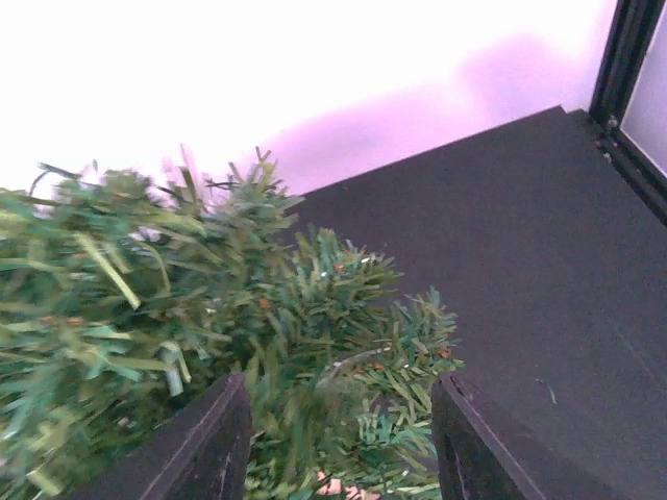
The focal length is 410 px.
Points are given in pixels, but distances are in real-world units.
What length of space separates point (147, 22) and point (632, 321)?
50.6 cm

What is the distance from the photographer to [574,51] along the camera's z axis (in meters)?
0.45

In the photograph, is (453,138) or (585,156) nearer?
(585,156)

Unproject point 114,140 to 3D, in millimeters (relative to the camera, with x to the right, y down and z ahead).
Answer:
(-238, -123, 447)

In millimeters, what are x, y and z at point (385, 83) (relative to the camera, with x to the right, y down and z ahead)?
(61, -184, 447)

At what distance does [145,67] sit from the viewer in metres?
0.39

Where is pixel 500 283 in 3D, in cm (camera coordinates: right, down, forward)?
(17.4, 3.3, 41.2)

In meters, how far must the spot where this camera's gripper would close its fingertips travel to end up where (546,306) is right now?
0.36

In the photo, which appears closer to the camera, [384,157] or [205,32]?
[205,32]

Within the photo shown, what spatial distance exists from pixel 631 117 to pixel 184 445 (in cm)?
60.2

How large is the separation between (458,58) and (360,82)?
108 millimetres

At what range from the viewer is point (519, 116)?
514mm

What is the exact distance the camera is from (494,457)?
0.06m

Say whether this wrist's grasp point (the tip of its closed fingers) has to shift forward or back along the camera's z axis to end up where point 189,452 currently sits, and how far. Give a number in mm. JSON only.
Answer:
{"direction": "back", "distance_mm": 37}

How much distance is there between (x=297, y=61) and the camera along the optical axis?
411mm

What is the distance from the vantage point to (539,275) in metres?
0.41

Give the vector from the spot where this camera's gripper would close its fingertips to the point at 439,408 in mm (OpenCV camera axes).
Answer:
(17, -6, -24)

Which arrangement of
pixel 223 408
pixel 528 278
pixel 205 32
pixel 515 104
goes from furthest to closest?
1. pixel 515 104
2. pixel 528 278
3. pixel 205 32
4. pixel 223 408

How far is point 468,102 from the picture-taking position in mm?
484

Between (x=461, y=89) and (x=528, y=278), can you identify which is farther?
(x=461, y=89)

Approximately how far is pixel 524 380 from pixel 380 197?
266 mm

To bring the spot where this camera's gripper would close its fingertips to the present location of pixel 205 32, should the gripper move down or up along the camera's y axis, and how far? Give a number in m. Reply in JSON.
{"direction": "up", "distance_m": 0.236}

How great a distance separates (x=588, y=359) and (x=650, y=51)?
0.34 meters

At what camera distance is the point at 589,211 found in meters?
0.42

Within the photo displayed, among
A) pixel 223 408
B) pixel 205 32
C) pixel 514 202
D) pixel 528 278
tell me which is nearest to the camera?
pixel 223 408

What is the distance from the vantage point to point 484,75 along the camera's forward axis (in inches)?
18.01

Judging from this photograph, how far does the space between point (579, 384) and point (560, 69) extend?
1.151ft
